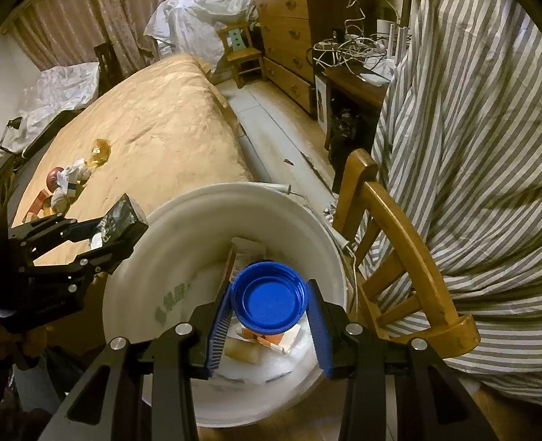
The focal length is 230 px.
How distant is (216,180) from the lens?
32.0cm

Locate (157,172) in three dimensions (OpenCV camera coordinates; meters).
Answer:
(-0.190, -0.083, 0.339)

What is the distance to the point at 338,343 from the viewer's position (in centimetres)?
7.0

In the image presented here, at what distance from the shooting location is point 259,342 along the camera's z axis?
28.8 cm

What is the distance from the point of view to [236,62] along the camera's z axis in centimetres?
150.6

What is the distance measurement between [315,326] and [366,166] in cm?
21.9

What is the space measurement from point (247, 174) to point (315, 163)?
750 millimetres

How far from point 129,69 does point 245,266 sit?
2.720m

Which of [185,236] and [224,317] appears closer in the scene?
[224,317]

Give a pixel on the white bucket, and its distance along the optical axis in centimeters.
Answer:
(182,235), 28.7 centimeters

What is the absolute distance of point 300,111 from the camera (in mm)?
1314

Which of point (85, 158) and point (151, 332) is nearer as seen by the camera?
point (151, 332)

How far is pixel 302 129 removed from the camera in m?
1.204

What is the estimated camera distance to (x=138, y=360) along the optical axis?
0.194ft

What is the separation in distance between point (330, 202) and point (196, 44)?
5.695ft

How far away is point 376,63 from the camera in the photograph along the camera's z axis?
2.081 feet

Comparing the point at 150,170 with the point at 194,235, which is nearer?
the point at 194,235

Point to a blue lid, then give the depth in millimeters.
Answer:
[270,298], 113 millimeters

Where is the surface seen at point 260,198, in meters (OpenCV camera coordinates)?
(-0.011, -0.025, 0.255)
